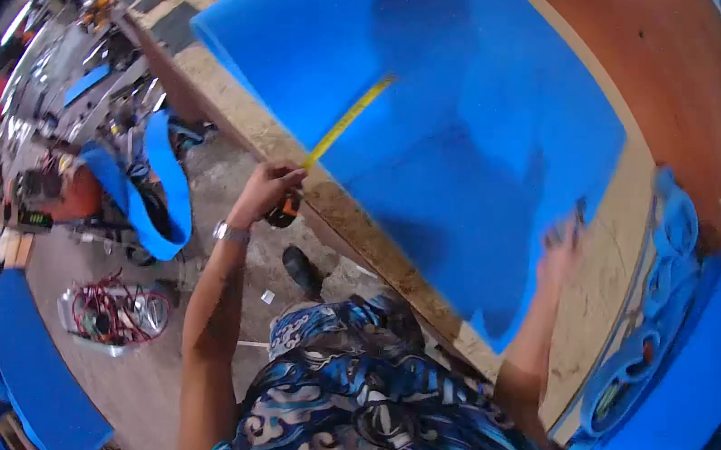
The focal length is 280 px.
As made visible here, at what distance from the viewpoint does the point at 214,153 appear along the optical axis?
1300 millimetres

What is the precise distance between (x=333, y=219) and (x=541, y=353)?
43.5 centimetres

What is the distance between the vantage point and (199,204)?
4.204 ft

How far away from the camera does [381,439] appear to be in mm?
180

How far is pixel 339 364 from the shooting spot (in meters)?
0.297

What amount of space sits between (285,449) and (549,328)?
1.357 feet

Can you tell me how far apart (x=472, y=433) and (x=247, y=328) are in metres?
1.310

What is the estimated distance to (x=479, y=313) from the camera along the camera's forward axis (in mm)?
513

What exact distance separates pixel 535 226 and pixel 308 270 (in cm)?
101.1

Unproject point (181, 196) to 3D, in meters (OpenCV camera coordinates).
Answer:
(-0.931, -0.159, 1.228)

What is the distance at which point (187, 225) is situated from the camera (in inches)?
48.20

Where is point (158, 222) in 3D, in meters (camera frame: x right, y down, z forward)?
(-1.027, -0.023, 1.144)

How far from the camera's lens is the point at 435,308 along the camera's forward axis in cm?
51.6

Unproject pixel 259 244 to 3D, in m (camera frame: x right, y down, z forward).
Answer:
(-0.525, 0.100, 1.382)

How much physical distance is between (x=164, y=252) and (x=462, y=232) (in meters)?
1.303

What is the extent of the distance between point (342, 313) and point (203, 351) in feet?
1.164

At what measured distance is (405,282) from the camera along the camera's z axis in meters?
0.513

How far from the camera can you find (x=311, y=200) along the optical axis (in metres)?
0.513
